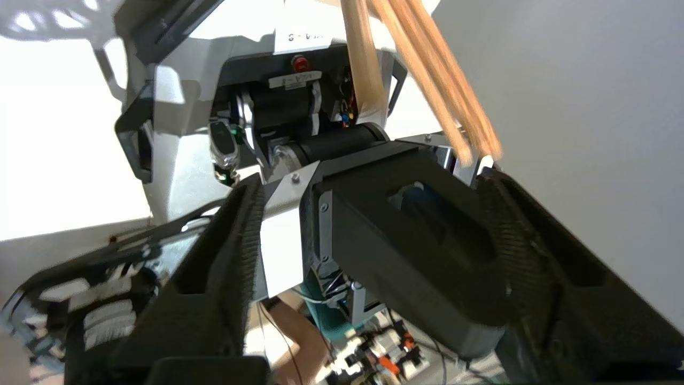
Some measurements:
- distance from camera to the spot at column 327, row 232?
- 437 mm
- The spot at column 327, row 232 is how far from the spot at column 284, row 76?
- 287 mm
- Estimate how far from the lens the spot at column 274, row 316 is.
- 1512 mm
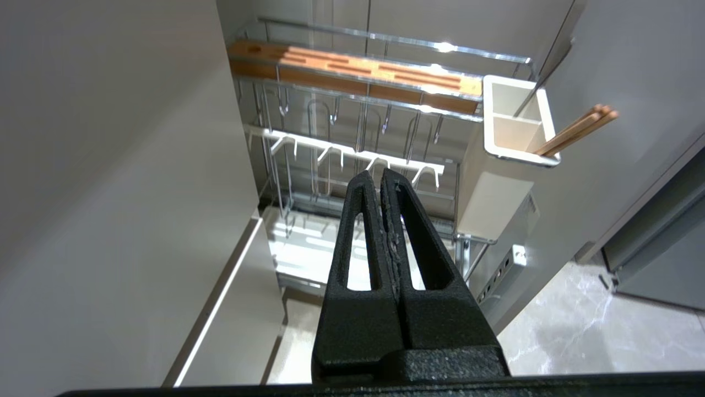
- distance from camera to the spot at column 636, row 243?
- 848 mm
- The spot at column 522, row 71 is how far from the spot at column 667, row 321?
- 788 mm
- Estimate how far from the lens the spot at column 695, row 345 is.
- 882 mm
